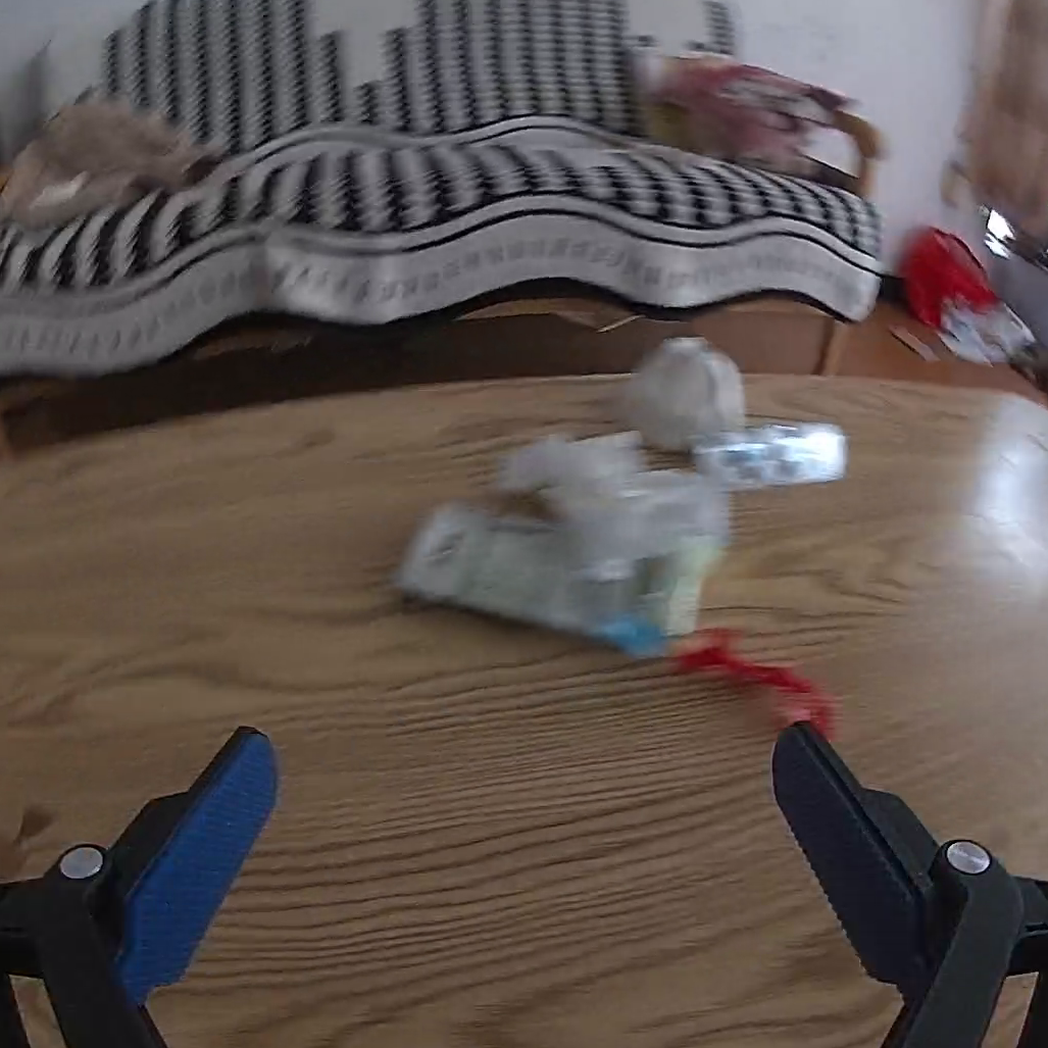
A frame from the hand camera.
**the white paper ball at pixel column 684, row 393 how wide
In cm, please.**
6.7

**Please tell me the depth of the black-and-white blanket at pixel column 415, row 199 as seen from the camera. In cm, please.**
75.2

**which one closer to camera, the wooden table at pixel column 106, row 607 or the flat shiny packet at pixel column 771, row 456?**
wooden table

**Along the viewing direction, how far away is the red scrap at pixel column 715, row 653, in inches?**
10.1

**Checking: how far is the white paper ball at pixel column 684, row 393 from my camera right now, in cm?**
34.4

